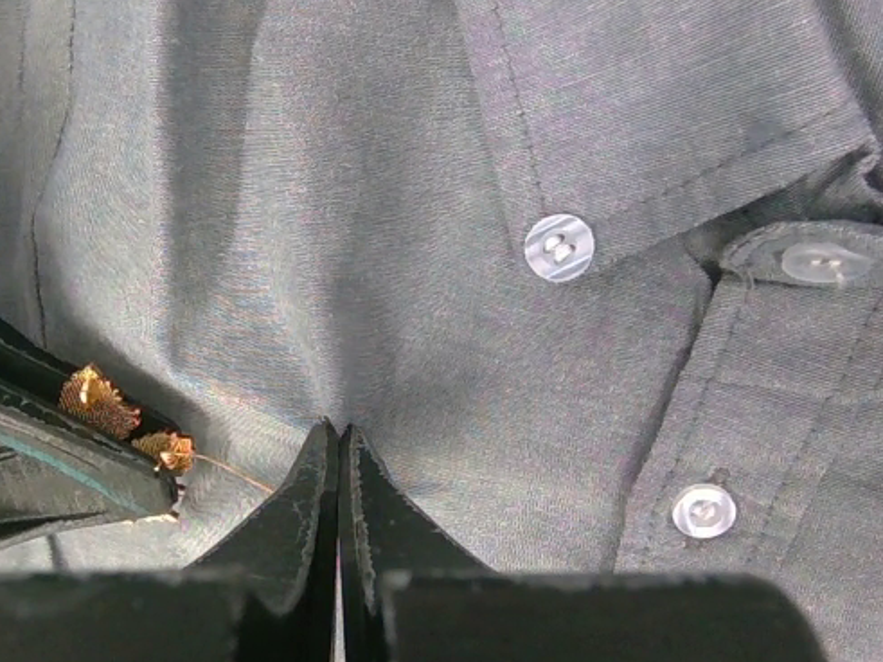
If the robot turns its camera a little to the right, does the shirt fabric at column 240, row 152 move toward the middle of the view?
no
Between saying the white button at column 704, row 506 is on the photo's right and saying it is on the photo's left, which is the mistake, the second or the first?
the second
